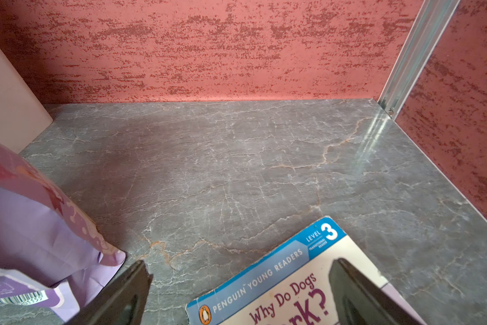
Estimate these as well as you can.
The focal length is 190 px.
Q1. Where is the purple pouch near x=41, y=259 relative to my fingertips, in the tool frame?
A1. Left by 13.8 cm, down by 3.0 cm, forward by 2.8 cm.

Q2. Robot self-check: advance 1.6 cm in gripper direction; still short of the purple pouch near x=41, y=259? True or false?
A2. True.

